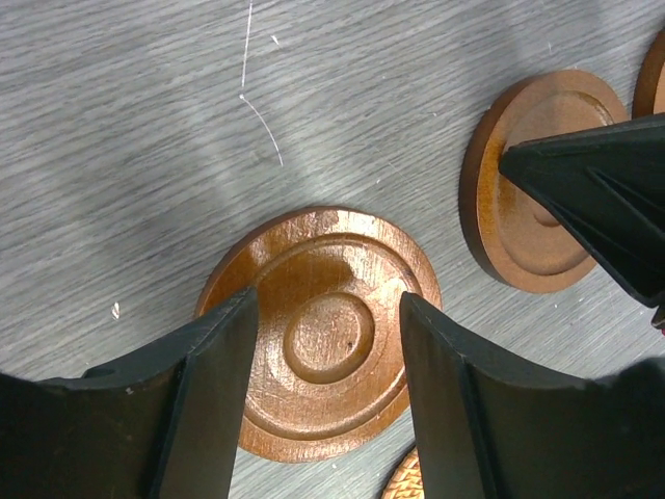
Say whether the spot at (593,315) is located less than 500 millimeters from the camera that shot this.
Yep
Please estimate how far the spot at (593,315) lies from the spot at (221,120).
approx 244 millimeters
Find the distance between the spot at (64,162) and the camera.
Around 127 millimeters.
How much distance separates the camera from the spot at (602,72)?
Somewhere near 211 millimeters.
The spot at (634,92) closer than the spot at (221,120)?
Nope
